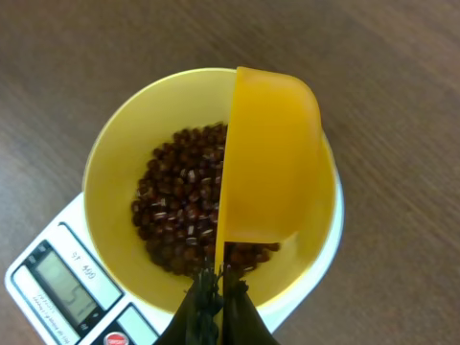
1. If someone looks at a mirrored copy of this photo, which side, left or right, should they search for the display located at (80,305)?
Right.
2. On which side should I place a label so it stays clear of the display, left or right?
Right.
